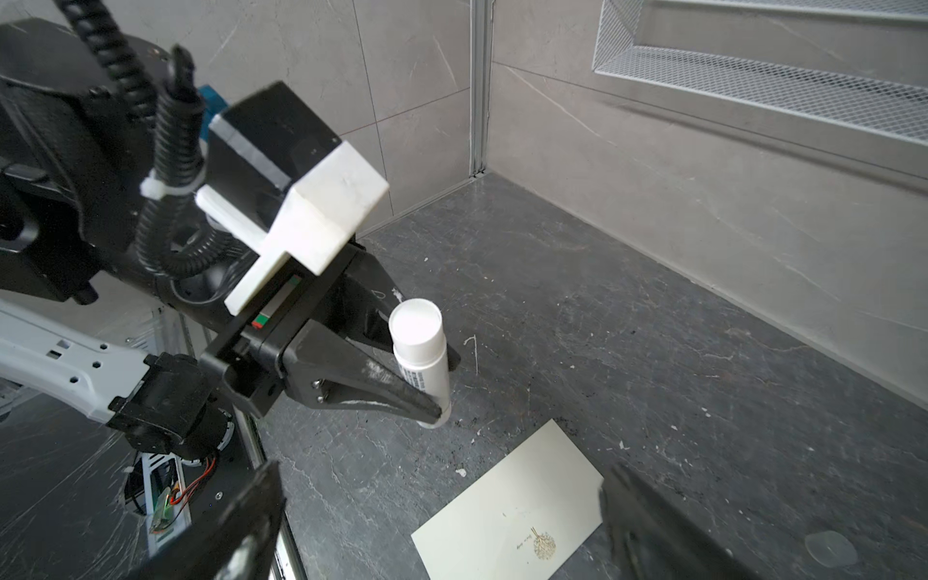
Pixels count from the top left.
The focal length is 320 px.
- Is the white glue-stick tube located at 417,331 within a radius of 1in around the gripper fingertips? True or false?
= False
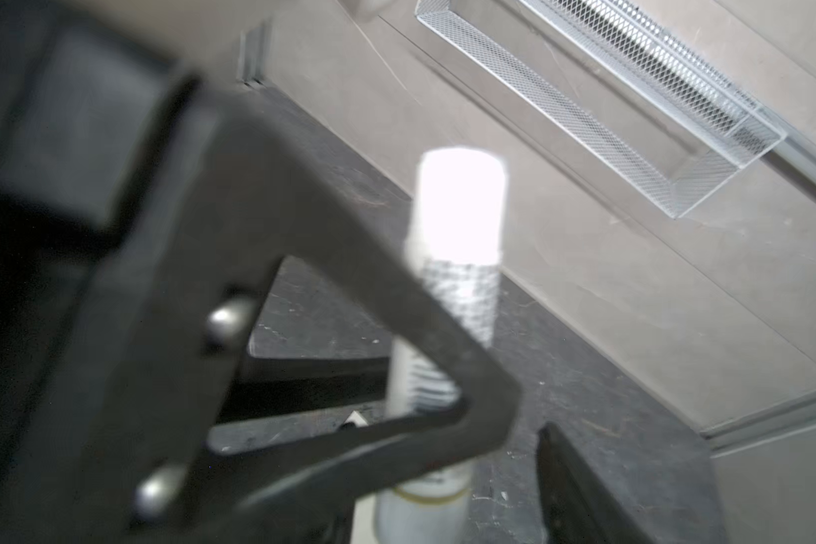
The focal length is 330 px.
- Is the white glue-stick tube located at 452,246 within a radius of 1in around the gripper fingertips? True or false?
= False
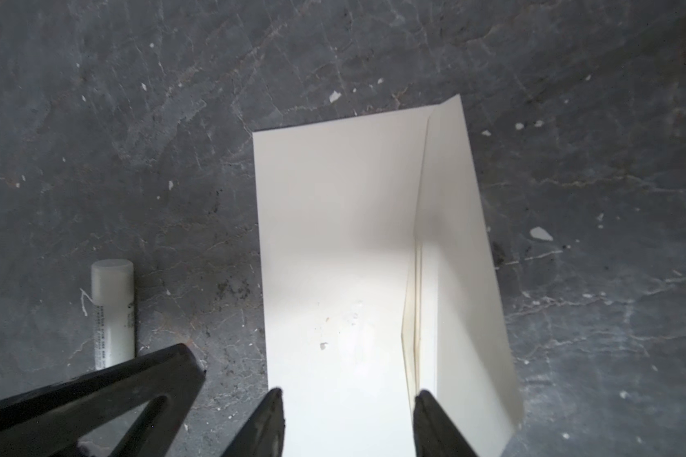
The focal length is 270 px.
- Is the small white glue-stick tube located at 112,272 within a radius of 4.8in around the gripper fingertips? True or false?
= False
